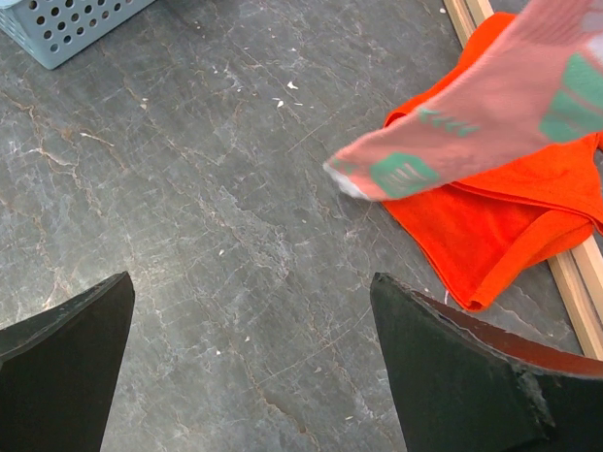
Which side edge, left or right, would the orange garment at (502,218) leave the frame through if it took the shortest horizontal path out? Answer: right
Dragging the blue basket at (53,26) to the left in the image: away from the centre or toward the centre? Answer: away from the centre
